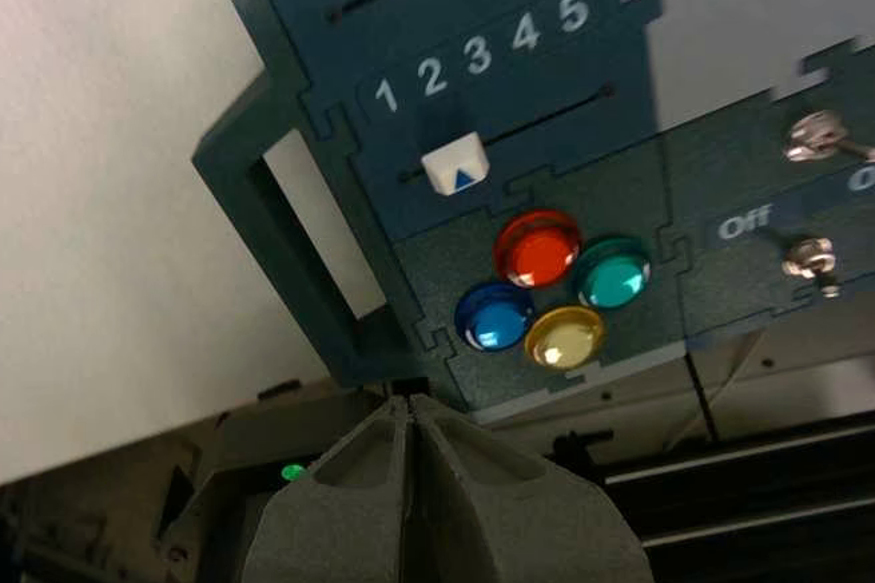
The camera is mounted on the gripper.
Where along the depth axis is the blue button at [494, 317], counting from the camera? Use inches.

Looks like 9.0 in.

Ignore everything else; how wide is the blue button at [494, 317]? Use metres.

Around 0.032 m across.

